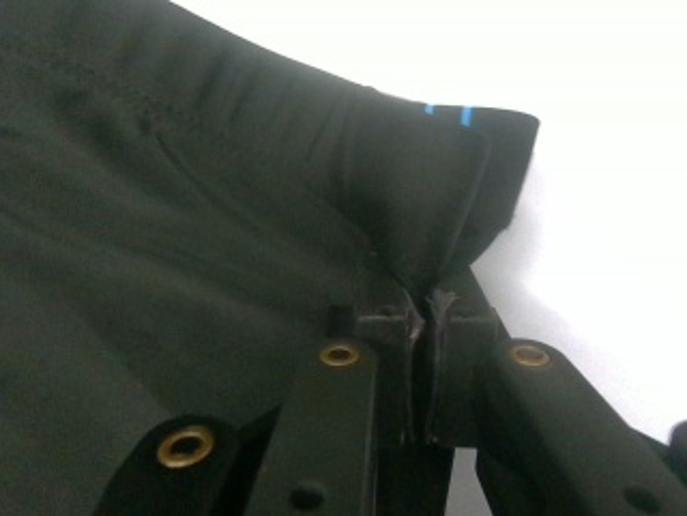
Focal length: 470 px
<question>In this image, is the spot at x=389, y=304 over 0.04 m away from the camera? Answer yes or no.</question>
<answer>yes</answer>
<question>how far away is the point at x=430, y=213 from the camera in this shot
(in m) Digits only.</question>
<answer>0.103</answer>
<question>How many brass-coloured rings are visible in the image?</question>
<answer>Three rings</answer>
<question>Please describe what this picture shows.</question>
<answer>A dark piece of fabric lies against a bright white surface, with part of it between the black jaws of a gripper.</answer>
